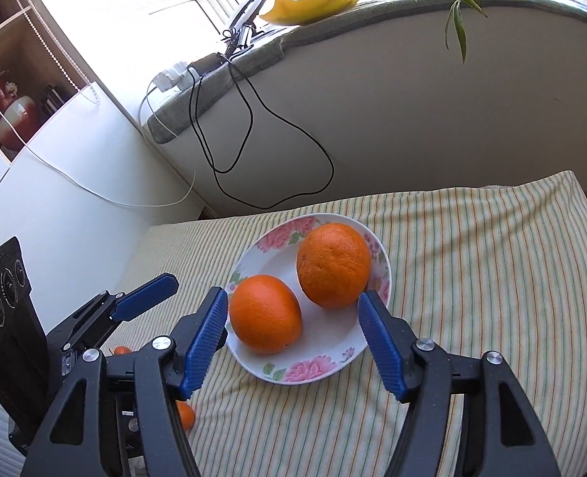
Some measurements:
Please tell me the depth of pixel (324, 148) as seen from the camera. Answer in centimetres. Roughly 47.1 centimetres.
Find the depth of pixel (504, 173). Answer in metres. 0.369 metres or so.
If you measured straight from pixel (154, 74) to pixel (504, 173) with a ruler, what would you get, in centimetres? Straight line: 91.5 centimetres.
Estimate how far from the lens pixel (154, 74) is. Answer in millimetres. Roughly 550 millimetres.
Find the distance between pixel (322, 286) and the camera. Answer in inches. Close to 7.6 inches.
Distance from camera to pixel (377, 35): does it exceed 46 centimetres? No
